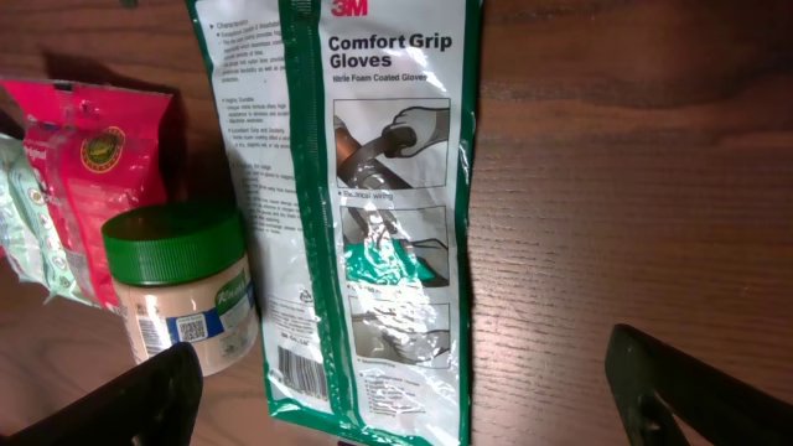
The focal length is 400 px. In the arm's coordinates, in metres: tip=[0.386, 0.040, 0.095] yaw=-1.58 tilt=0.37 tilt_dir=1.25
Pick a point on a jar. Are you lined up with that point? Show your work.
Jar: at (175, 243)
Spot straight below the gripper: (471, 229)
Offset right in the picture ≈ -0.127 m
Offset up in the picture ≈ -0.006 m
Picture right, in the arm's axes = (cos(yaw), sin(yaw)) = (cos(-1.58), sin(-1.58)) = (-0.009, -1.000)
Picture up, in the arm's axes = (-sin(yaw), cos(yaw)) = (1.000, -0.009)
Move = offset right × picture right + offset up × picture up = -0.127 × (-0.009, -1.000) + (-0.006) × (1.000, -0.009) = (-0.005, 0.127) m
Goal = tip + move = (0.386, 0.040) + (-0.005, 0.127) = (0.381, 0.167) m
Distance to move = √((-0.005)² + 0.127²) = 0.127 m
Lined up (within 0.02 m)? 0.127 ≥ 0.02, so no
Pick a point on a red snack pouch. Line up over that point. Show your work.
Red snack pouch: at (92, 131)
Spot straight below the gripper: (471, 229)
Offset right in the picture ≈ -0.214 m
Offset up in the picture ≈ 0.039 m
Picture right, in the arm's axes = (cos(yaw), sin(yaw)) = (cos(-1.58), sin(-1.58)) = (-0.009, -1.000)
Picture up, in the arm's axes = (-sin(yaw), cos(yaw)) = (1.000, -0.009)
Move = offset right × picture right + offset up × picture up = -0.214 × (-0.009, -1.000) + 0.039 × (1.000, -0.009) = (0.041, 0.214) m
Goal = tip + move = (0.386, 0.040) + (0.041, 0.214) = (0.427, 0.254) m
Distance to move = √(0.041² + 0.214²) = 0.218 m
Lined up before the move (within 0.02 m)? 0.218 ≥ 0.02, so no
